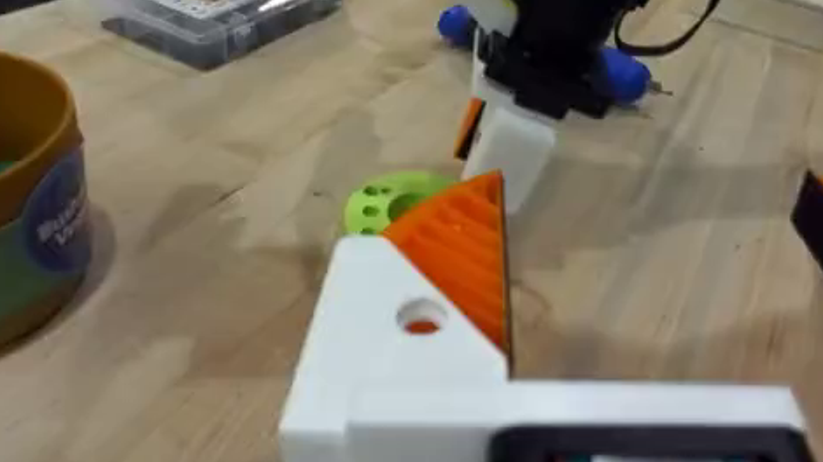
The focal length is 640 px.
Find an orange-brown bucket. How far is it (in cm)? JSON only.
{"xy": [0, 224], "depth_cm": 26.4}
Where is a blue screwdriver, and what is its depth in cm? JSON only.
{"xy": [624, 76], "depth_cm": 56.9}
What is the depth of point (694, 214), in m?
0.468
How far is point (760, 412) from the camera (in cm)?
8.2
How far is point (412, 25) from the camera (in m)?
0.656
